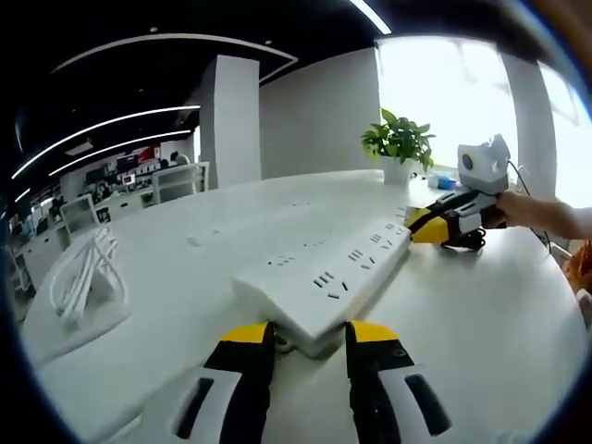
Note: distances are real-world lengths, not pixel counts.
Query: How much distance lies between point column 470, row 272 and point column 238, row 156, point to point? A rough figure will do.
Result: roughly 2.7 metres
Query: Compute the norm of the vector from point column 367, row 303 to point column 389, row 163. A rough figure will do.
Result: roughly 0.8 metres
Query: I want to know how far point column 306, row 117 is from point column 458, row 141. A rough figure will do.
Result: roughly 2.1 metres
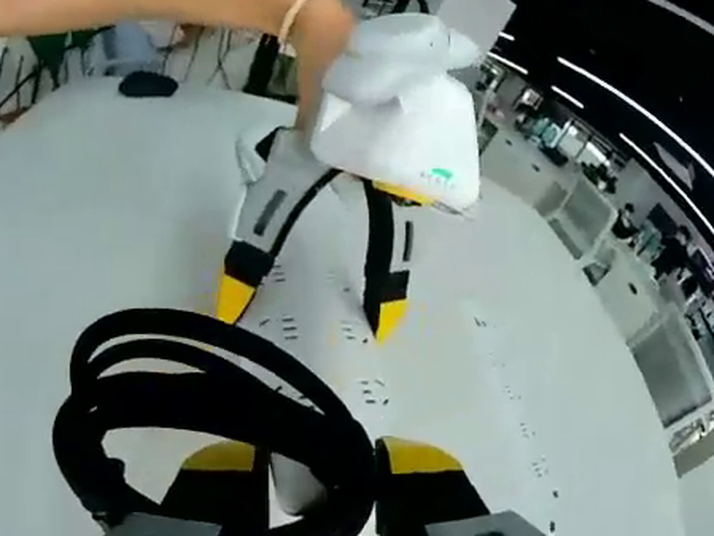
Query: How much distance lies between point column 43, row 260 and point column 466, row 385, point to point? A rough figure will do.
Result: roughly 0.4 metres
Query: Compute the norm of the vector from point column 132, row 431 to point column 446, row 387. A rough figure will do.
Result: roughly 0.2 metres
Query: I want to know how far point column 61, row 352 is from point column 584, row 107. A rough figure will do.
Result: roughly 5.1 metres
